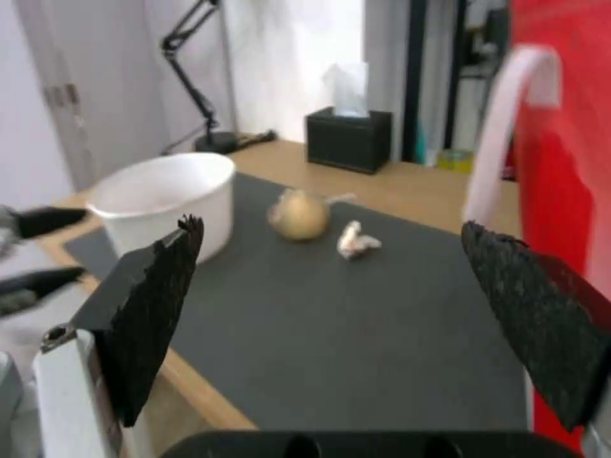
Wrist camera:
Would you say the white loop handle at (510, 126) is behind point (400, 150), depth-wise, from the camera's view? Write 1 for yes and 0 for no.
0

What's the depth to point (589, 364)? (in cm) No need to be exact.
about 7 cm

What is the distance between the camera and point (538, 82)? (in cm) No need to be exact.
about 17 cm

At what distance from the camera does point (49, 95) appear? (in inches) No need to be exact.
about 38 in

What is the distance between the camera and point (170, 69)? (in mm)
about 1280 mm

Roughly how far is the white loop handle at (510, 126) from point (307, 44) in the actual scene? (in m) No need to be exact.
about 0.83 m

